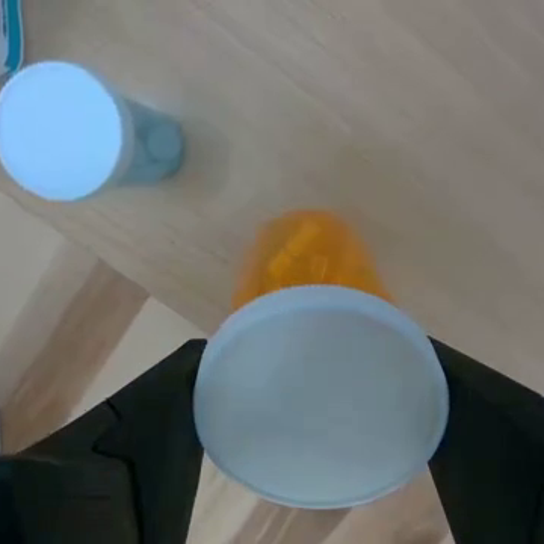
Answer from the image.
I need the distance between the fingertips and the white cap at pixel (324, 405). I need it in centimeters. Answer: 2.7 centimetres.
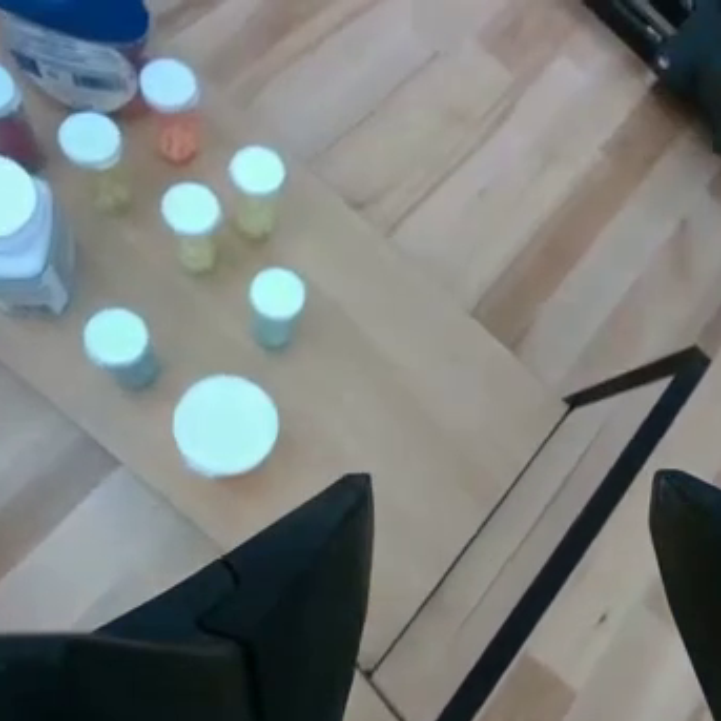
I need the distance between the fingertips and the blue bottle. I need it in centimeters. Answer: 33.7 centimetres.
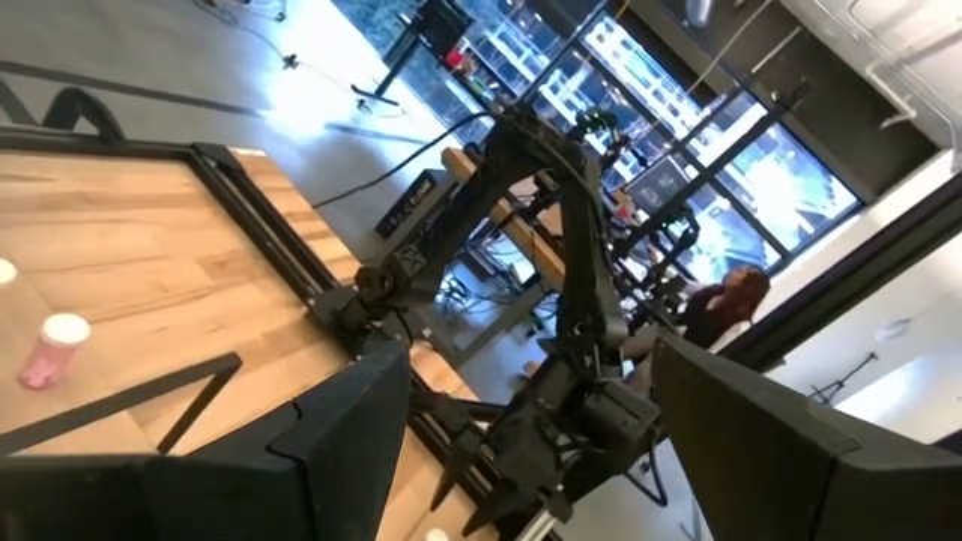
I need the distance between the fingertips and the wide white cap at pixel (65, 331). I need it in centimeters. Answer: 39.4 centimetres.
